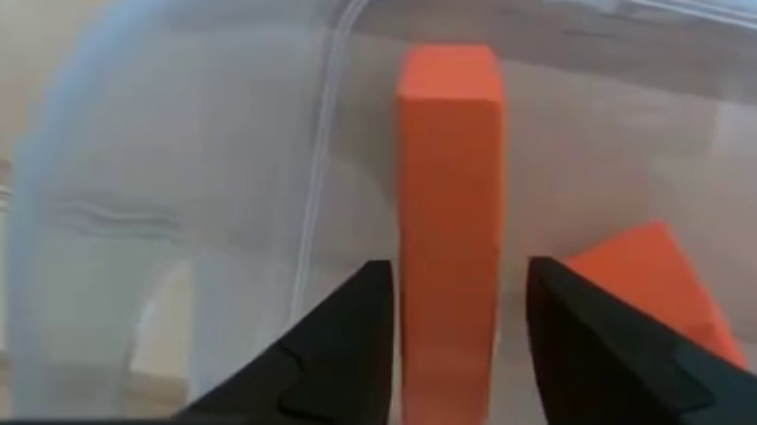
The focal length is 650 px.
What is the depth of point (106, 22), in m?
0.117
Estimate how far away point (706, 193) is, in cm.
12.9
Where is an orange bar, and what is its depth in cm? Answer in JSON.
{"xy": [448, 86], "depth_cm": 9.2}
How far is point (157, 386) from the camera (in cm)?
15.4
